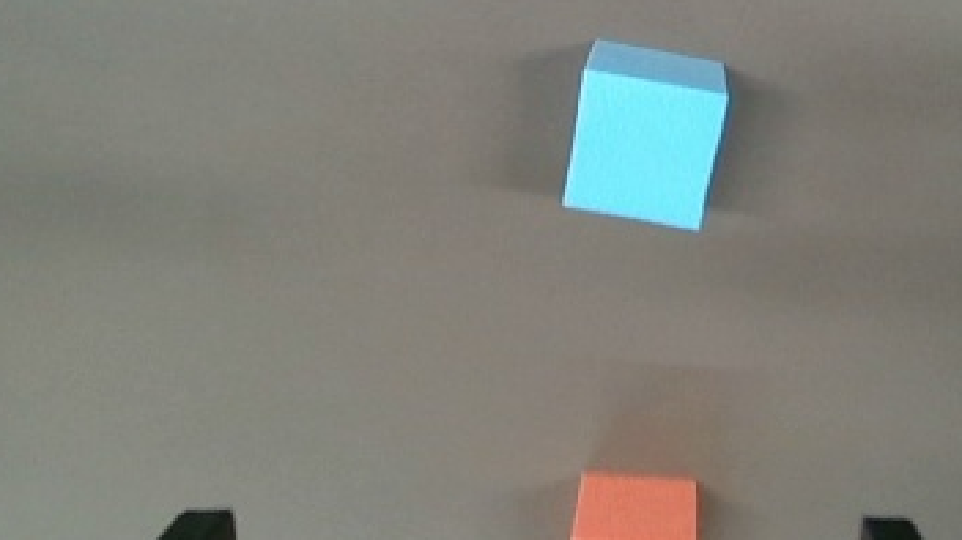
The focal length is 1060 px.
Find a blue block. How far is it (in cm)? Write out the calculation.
Pixel: (650, 121)
Edges: (577, 122), (717, 147)
Size in pixels = sqrt((717 - 577)^2 + (147 - 122)^2) = 142 px
True size ≈ 5.8 cm
Depth = focal length * true size / size in pixels = 1060 * 5.8 / 142 = 43.3 cm
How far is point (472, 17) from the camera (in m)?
0.487
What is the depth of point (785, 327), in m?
0.525
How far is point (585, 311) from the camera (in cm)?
52.7
